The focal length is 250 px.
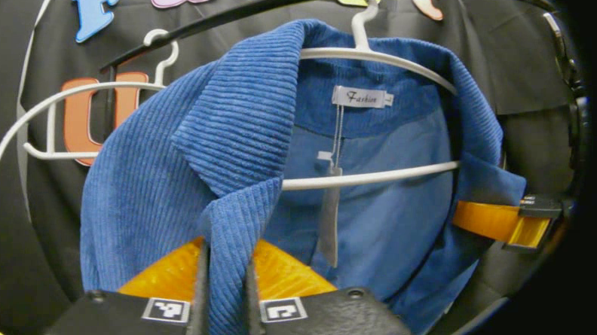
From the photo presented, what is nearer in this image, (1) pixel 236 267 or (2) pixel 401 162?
(1) pixel 236 267

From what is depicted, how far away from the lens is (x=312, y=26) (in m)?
0.122

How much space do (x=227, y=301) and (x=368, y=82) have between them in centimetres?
17.1

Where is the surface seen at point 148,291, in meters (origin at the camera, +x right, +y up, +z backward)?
(-0.051, -0.058, -0.068)

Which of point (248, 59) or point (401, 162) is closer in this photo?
point (248, 59)

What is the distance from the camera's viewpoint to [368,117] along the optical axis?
17.1cm

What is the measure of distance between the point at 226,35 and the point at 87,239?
58.1 centimetres

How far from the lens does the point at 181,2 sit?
44.8 centimetres

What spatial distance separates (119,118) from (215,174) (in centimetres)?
54.1

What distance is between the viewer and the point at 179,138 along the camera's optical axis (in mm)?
110

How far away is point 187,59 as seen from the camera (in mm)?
484

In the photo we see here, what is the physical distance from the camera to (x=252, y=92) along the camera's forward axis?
10.6cm

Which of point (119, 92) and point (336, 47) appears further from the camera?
point (119, 92)

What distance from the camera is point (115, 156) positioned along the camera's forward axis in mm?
107

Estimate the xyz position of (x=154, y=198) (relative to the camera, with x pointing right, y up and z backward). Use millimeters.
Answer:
(-81, -23, -120)

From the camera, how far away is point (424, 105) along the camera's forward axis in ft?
0.579

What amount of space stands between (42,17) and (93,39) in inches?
12.29
